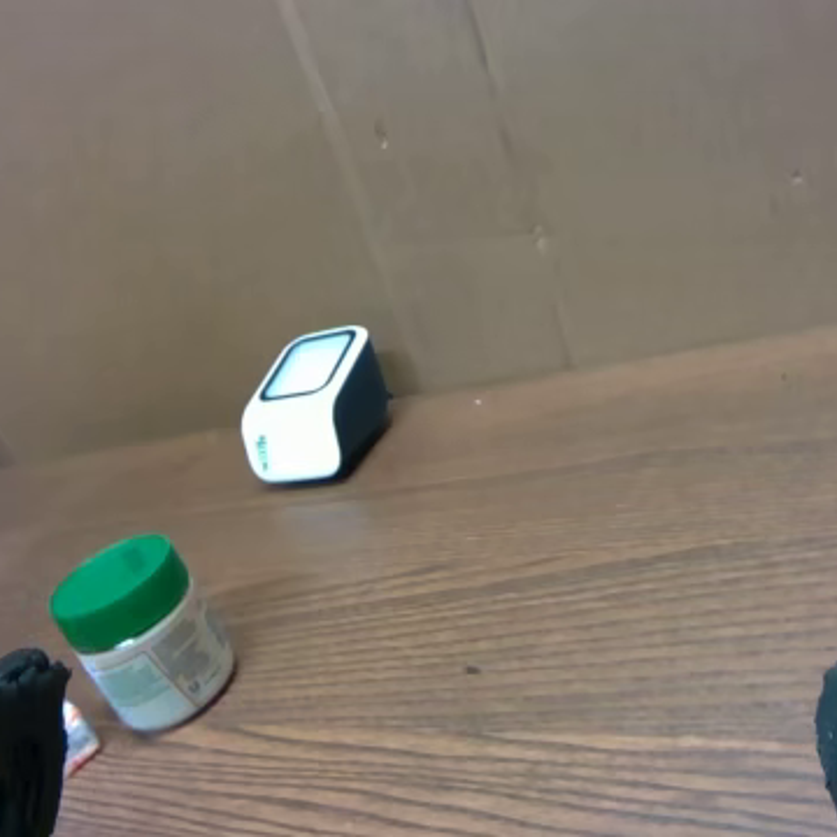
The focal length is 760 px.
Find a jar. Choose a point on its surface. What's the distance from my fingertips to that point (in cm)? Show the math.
Where the fingertips would meet: pixel (459, 692), depth ≈ 9.5 cm
Jar: pixel (133, 617), depth ≈ 36.7 cm
Forward = object depth − fingertip depth = 36.7 − 9.5 = 27.2 cm
Right of the fingertips ≈ -16.0 cm
Down from the fingertips ≈ 6.4 cm
Total distance = √(forward² + right² + down²) = √(27.2² + (-16.0)² + 6.4²) = 32.2 cm
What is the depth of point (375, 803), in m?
0.313
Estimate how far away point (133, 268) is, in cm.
76.3
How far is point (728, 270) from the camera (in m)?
0.571
